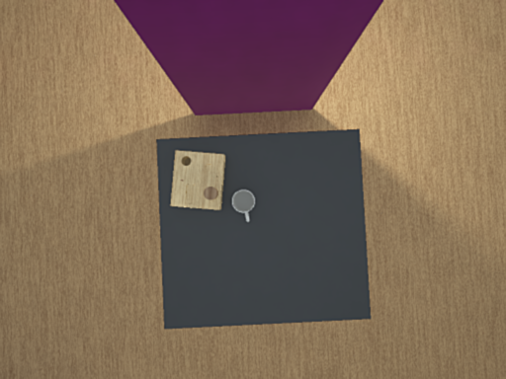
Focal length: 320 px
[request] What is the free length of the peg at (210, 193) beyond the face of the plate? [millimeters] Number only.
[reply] 46
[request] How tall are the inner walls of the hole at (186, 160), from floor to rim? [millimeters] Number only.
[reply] 56
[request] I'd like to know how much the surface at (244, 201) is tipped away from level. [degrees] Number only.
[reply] 0
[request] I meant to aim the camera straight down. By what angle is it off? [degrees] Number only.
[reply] 2
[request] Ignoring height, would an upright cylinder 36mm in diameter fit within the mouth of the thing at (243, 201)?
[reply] Yep.
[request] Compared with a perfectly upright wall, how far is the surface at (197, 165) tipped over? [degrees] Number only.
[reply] 90
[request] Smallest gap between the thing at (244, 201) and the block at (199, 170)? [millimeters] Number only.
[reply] 46
